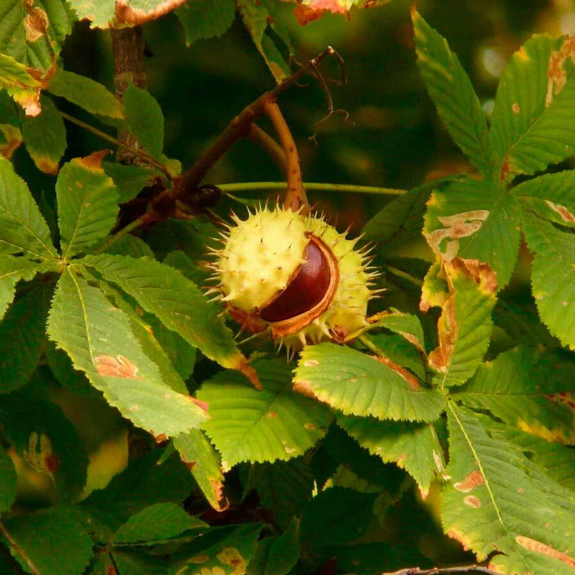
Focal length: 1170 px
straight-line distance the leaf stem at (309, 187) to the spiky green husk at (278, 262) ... 9.9 cm
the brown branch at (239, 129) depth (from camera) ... 42.4 cm
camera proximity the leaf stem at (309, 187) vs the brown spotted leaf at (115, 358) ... the brown spotted leaf
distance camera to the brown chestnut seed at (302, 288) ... 41.0 cm
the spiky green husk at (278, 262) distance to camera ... 40.5 cm
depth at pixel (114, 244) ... 43.6 cm
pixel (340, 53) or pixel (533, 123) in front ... pixel (533, 123)
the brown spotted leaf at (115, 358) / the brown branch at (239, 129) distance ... 11.1 cm
